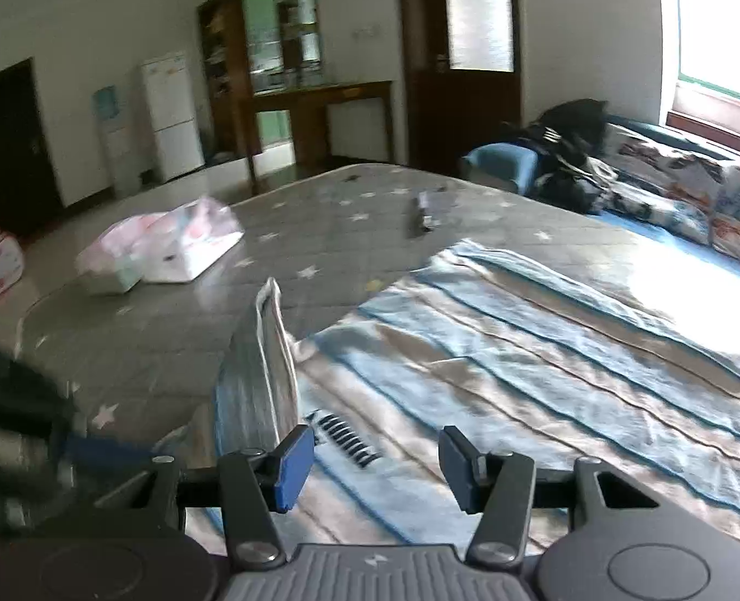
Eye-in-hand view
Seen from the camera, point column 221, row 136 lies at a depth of 4.69 m.
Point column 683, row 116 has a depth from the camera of 1.50 m.
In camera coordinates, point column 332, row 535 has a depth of 0.17 m.
